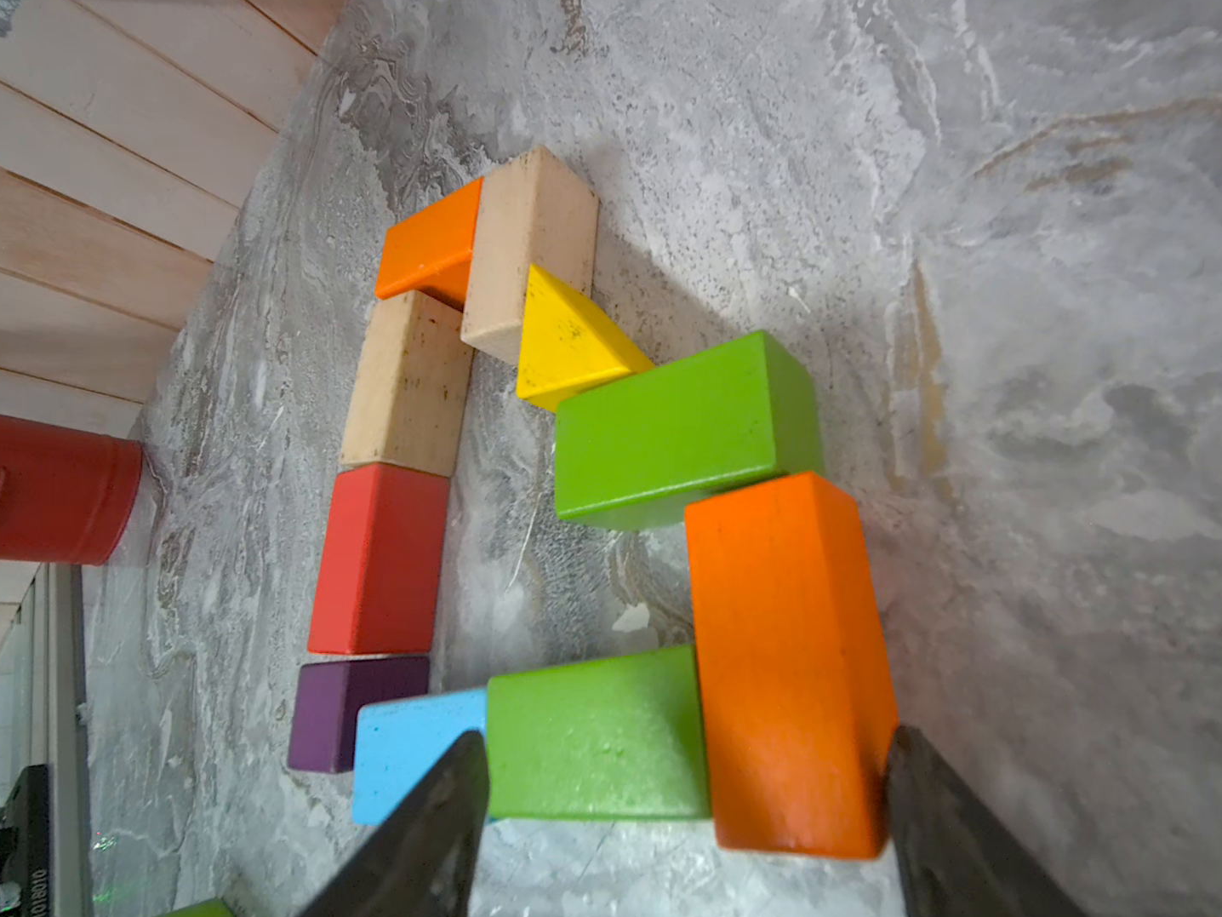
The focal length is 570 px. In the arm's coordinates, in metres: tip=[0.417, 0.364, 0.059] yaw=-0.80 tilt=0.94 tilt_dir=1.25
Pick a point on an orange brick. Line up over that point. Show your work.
Orange brick: pixel (790, 657)
Spot straight below the gripper: (725, 753)
Gap right in the image ≈ 0.014 m
Gap up in the image ≈ 0.016 m
Image right, in the arm's axes = (cos(yaw), sin(yaw)) = (cos(-0.80), sin(-0.80)) = (0.697, -0.717)
Image up, in the arm's axes = (-sin(yaw), cos(yaw)) = (0.717, 0.697)
Move = gap right * image right + gap up * image up = 0.014 * (0.697, -0.717) + 0.016 * (0.717, 0.697) = (0.021, 0.001) m
Goal = tip + move = (0.417, 0.364) + (0.021, 0.001) = (0.438, 0.365) m
Length of the move = sqrt(0.021^2 + 0.001^2) = 0.021 m
Already lined up (within 0.02 m)? 0.021 >= 0.02, so no
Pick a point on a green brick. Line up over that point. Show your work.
Green brick: pixel (677, 429)
Spot straight below the gripper: (725, 753)
Gap right in the image ≈ -0.011 m
Gap up in the image ≈ 0.061 m
Image right, in the arm's axes = (cos(yaw), sin(yaw)) = (cos(-0.80), sin(-0.80)) = (0.697, -0.717)
Image up, in the arm's axes = (-sin(yaw), cos(yaw)) = (0.717, 0.697)
Move = gap right * image right + gap up * image up = -0.011 * (0.697, -0.717) + 0.061 * (0.717, 0.697) = (0.036, 0.050) m
Goal = tip + move = (0.417, 0.364) + (0.036, 0.050) = (0.453, 0.414) m
Length of the move = sqrt(0.036^2 + 0.050^2) = 0.062 m
Already lined up (within 0.02 m)? 0.062 >= 0.02, so no
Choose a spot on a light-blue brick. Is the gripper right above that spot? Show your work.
Light-blue brick: pixel (410, 749)
Spot straight below the gripper: (725, 753)
Gap right in the image ≈ -0.096 m
Gap up in the image ≈ -0.007 m
Image right, in the arm's axes = (cos(yaw), sin(yaw)) = (cos(-0.80), sin(-0.80)) = (0.697, -0.717)
Image up, in the arm's axes = (-sin(yaw), cos(yaw)) = (0.717, 0.697)
Move = gap right * image right + gap up * image up = -0.096 * (0.697, -0.717) + (-0.007) * (0.717, 0.697) = (-0.072, 0.064) m
Goal = tip + move = (0.417, 0.364) + (-0.072, 0.064) = (0.345, 0.428) m
Length of the move = sqrt((-0.072)^2 + 0.064^2) = 0.096 m
Lined up (within 0.02 m)? 0.096 >= 0.02, so no
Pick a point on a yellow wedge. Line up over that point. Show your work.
Yellow wedge: pixel (568, 345)
Spot straight below the gripper: (725, 753)
Gap right in the image ≈ -0.046 m
Gap up in the image ≈ 0.089 m
Image right, in the arm's axes = (cos(yaw), sin(yaw)) = (cos(-0.80), sin(-0.80)) = (0.697, -0.717)
Image up, in the arm's axes = (-sin(yaw), cos(yaw)) = (0.717, 0.697)
Move = gap right * image right + gap up * image up = -0.046 * (0.697, -0.717) + 0.089 * (0.717, 0.697) = (0.032, 0.095) m
Goal = tip + move = (0.417, 0.364) + (0.032, 0.095) = (0.449, 0.459) m
Length of the move = sqrt(0.032^2 + 0.095^2) = 0.100 m
Already lined up (within 0.02 m)? 0.100 >= 0.02, so no
